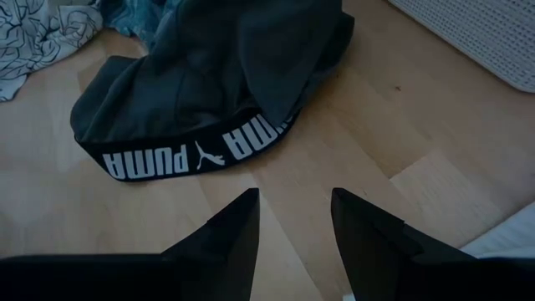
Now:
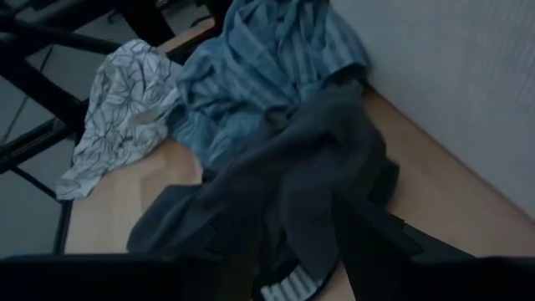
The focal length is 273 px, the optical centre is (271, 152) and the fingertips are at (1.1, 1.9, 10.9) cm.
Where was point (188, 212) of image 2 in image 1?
[137, 81]
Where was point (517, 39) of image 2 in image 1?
out of view
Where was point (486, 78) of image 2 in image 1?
out of view
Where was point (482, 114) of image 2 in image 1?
out of view
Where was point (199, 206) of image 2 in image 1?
[148, 72]
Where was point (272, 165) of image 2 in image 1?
[225, 3]
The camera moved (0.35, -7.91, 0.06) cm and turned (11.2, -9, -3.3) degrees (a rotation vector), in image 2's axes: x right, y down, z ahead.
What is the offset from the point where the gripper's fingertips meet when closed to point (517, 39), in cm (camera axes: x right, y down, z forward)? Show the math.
In image 1: out of view, so can't triangulate
Depth by eye ≈ 14.2 cm
Right of the camera = (x − centre x) × depth ÷ focal length = (517 − 271) × 14.2 ÷ 273 = 12.8 cm
Down from the camera = (y − centre y) × depth ÷ focal length = (39 − 152) × 14.2 ÷ 273 = -5.9 cm
Offset = (right, down, depth) − fingertips = (12.8, -5.9, 14.2) − (1.1, 1.9, 10.9) = (11.7, -7.8, 3.3) cm
Is that point where the fingertips would close? no
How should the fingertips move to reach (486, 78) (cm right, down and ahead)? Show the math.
In image 1: out of view, so can't triangulate
Depth by eye ≈ 17.3 cm
Right of the camera ≈ 13.8 cm
Down from the camera ≈ -4.8 cm
Offset = (right, down, depth) − fingertips = (13.8, -4.8, 17.3) − (1.1, 1.9, 10.9) = (12.7, -6.7, 6.4) cm
Is that point where the fingertips would close? no
